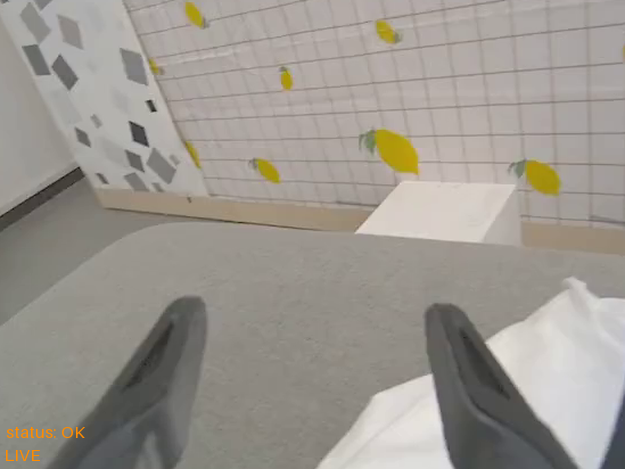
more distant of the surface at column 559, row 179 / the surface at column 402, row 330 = surface at column 559, row 179
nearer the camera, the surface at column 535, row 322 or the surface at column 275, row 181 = surface at column 535, row 322
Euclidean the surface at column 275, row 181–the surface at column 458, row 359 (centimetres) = 122.6
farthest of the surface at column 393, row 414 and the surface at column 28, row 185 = surface at column 28, row 185
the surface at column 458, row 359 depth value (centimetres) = 9.1
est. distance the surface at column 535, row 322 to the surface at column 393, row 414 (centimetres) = 8.8
